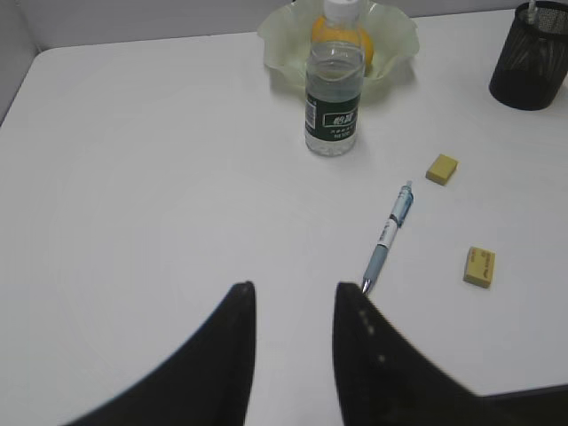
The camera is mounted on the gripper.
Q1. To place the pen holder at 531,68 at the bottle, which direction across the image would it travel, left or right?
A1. left

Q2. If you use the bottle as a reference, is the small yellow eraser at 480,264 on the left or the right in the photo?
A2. right

